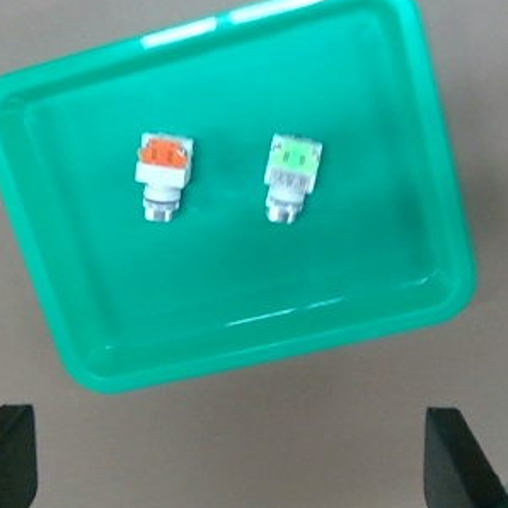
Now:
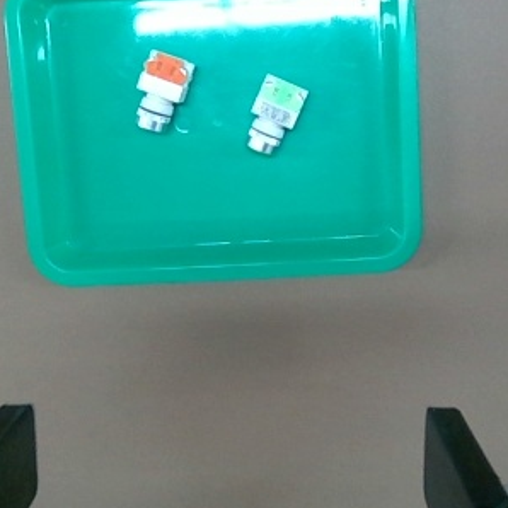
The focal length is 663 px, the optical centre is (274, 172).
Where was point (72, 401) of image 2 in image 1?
[140, 497]
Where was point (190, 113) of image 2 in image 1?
[199, 189]
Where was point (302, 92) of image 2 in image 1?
[316, 149]
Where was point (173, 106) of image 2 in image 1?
[178, 191]
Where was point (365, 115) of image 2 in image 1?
[389, 155]
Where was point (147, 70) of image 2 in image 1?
[142, 160]
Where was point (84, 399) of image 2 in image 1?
[152, 494]
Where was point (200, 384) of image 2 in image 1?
[267, 460]
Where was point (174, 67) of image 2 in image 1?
[171, 151]
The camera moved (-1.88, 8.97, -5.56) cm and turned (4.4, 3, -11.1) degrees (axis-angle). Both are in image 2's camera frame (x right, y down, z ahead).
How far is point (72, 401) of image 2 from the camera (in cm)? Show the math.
Match in image 1: (140, 497)
Lens distortion: small
Corrected for the turn = (140, 497) rotated by (-4.4, -3, 11.1) degrees = (28, 530)
Parallax in y = 530 - 401 = 129 px
Pixels from centre = 530 - 172 = 358 px
Depth = (focal length * move down - pixels from centre * move ahead) / parallax = (663 * 8.97 - 358 * (-5.56)) / 129 = (5947.11 - (-1990.48)) / 129 = 7937.59 / 129 = 61.5 cm
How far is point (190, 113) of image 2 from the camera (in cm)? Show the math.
Match in image 1: (199, 189)
Lens distortion: small
Corrected for the turn = (199, 189) rotated by (-4.4, -3, 11.1) degrees = (157, 222)
Parallax in y = 222 - 113 = 109 px
Pixels from centre = 222 - 172 = 50 px
Depth = (focal length * move down - pixels from centre * move ahead) / parallax = (663 * 8.97 - 50 * (-5.56)) / 109 = (5947.11 - (-278)) / 109 = 6225.11 / 109 = 57.1 cm
